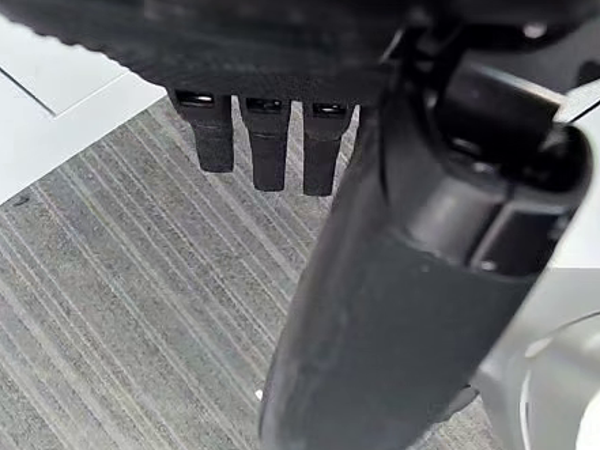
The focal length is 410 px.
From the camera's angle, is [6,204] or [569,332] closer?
[569,332]

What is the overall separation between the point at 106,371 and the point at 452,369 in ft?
2.123

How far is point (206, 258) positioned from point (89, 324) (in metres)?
0.183

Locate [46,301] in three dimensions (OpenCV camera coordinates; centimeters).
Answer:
(-36.2, 10.7, 63.2)

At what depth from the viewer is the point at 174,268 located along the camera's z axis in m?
0.637

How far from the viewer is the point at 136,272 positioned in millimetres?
637

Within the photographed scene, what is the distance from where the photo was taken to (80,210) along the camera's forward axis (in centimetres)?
65.1

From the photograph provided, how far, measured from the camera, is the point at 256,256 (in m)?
0.637

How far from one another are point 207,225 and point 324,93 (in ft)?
1.937

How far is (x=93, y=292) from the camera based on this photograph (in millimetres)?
634

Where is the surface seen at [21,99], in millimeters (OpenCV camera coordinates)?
(-345, -156, 532)

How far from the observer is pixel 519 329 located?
4.45 inches

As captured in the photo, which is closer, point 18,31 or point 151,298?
point 18,31

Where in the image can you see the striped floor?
(89, 333)

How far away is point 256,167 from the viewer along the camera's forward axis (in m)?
0.156

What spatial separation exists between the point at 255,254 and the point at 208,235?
0.076 m

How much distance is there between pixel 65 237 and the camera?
0.645 m

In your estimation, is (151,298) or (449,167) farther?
(151,298)
